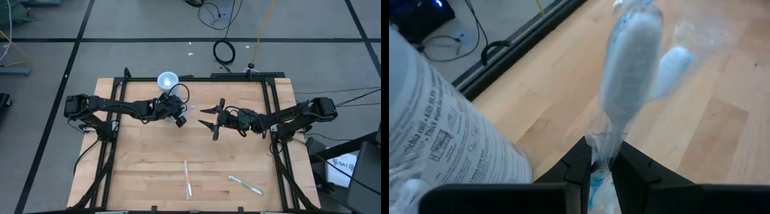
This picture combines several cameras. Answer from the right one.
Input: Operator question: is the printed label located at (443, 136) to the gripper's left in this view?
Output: yes
